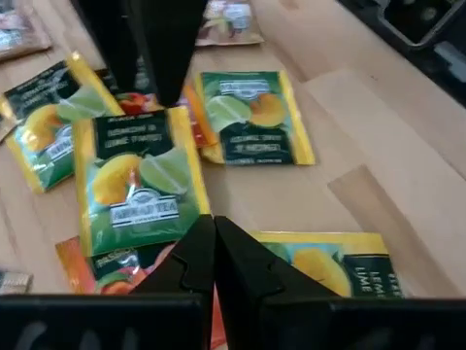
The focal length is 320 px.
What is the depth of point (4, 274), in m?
0.145
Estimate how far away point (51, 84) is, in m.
0.197
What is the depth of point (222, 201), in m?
0.172
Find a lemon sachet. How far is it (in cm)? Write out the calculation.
Location: (65, 96)
Edges: (12, 149), (108, 93)
Size in pixels = √((108 − 12)² + (149 − 93)²) = 111 px
Physical size ≈ 6.4 cm
Distance = focal length × physical size / size in pixels = 320 × 6.4 / 111 = 18.5 cm
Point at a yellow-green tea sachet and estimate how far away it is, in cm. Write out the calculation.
Location: (139, 175)
Edges: (77, 189), (200, 172)
Size in pixels = √((200 − 77)² + (189 − 172)²) = 124 px
Physical size ≈ 6.5 cm
Distance = focal length × physical size / size in pixels = 320 × 6.5 / 124 = 16.8 cm
